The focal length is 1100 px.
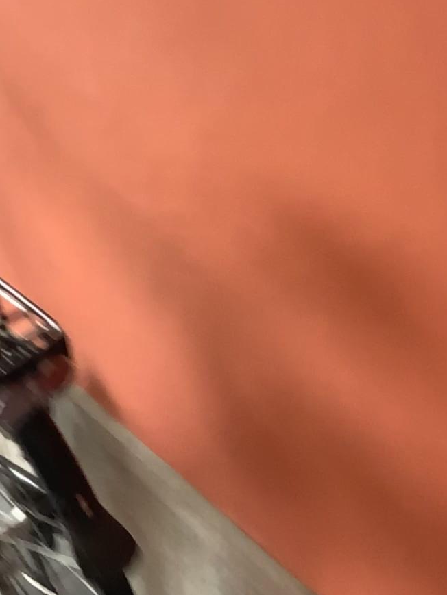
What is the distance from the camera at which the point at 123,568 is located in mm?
1836

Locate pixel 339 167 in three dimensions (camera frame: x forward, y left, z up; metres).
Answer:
(1.22, -0.13, 0.14)

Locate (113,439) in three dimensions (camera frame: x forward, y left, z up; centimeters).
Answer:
(186, 18, -23)

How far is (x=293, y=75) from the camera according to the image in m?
1.24

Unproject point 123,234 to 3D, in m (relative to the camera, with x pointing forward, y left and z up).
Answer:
(1.67, 0.15, 0.10)

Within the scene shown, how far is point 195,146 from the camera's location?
1.44 m

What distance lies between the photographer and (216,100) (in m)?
1.37

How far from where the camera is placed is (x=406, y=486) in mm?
1304

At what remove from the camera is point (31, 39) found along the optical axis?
1713 mm

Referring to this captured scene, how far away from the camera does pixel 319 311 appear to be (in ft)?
4.39

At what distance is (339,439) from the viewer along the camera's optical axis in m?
1.38

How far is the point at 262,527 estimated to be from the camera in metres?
1.59
